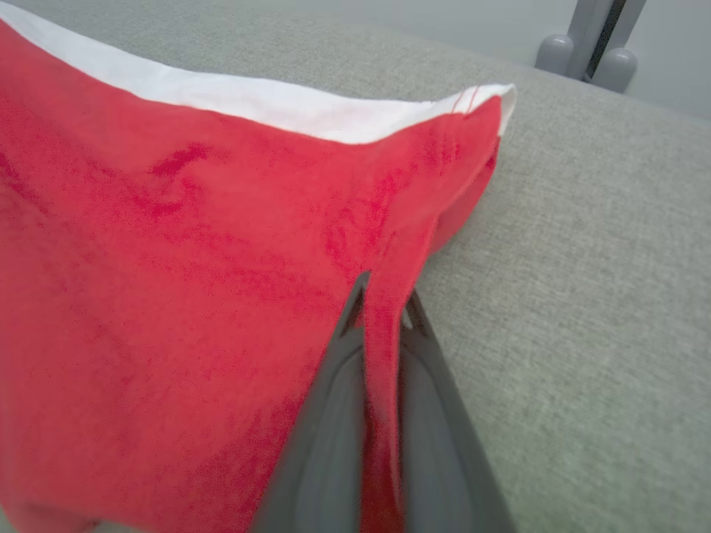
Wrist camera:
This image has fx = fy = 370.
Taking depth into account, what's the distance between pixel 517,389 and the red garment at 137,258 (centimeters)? 12.8 cm
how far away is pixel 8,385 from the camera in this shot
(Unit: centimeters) 10.4 cm
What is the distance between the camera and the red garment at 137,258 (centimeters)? 12.7 cm
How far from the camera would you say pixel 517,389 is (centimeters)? 9.9 cm
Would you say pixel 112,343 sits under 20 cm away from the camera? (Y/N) Y
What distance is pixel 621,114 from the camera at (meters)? 0.169 m
